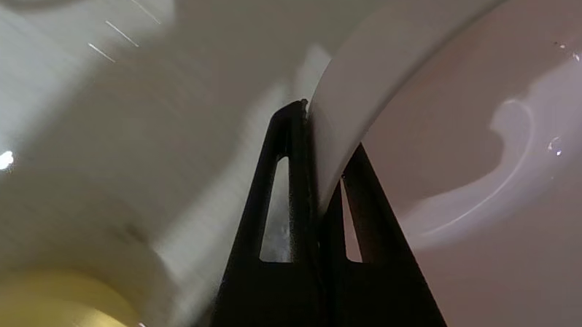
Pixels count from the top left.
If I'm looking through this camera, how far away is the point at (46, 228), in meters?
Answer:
Approximately 0.246 m.
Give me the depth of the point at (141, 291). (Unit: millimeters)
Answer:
275 mm or so.
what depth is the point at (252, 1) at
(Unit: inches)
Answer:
It's 9.7 in away.
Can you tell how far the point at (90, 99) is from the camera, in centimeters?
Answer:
Its depth is about 23.3 cm.
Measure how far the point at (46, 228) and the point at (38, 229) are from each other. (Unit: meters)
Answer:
Around 0.004 m, point to point.
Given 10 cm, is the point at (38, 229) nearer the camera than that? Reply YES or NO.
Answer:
NO
